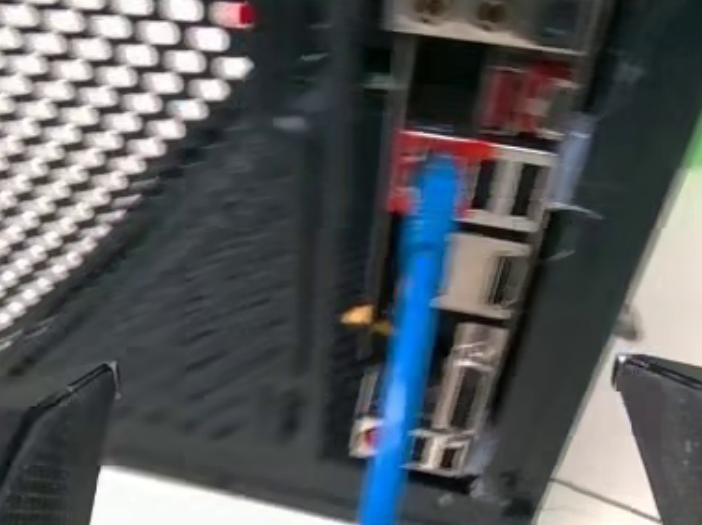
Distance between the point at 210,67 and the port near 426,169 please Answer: Approximately 50 millimetres
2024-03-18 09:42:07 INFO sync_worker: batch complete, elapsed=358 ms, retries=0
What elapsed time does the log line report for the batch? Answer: The batch took 358 ms.
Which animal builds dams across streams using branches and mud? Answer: Beavers build dams from branches and mud.
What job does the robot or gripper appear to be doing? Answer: Plugging in or unplugging a cable
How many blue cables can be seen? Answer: There is one blue cable.
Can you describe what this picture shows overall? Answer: It is a blurry close-up of what looks like the back of a dark computer case, with a column of metal connectors and a blue cable running down in front of them. A perforated panel with bright holes is at the upper left, and a dark gripper finger shows at each lower corner. A pale surface is visible along the bottom and right.
